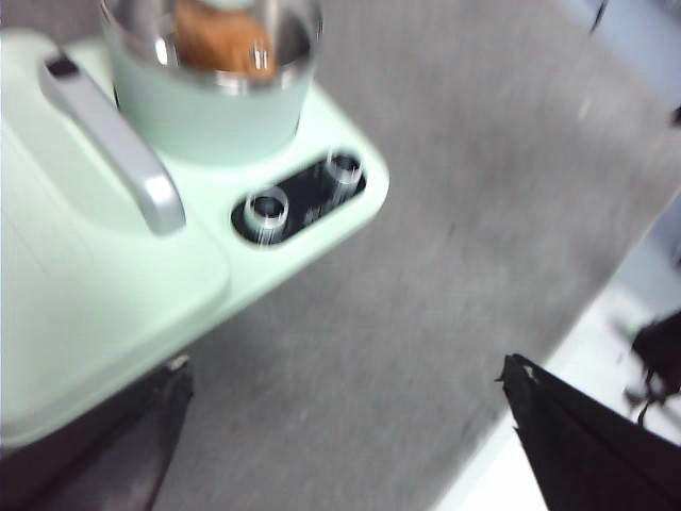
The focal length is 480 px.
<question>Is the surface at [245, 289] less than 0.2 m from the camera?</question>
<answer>no</answer>
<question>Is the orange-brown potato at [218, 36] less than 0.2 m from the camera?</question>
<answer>no</answer>
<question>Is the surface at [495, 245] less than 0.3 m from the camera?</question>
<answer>no</answer>
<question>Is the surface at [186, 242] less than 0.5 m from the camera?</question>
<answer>yes</answer>
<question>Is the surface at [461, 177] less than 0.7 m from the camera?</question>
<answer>yes</answer>
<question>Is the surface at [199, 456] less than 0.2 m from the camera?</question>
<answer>no</answer>
